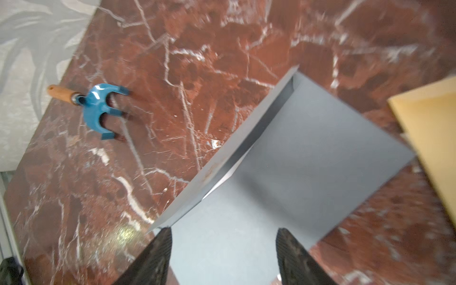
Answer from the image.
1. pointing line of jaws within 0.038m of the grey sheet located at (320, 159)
No
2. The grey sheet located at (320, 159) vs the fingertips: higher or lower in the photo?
Higher
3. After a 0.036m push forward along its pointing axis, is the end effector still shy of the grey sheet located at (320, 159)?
Yes
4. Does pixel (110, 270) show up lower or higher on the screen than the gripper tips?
Lower
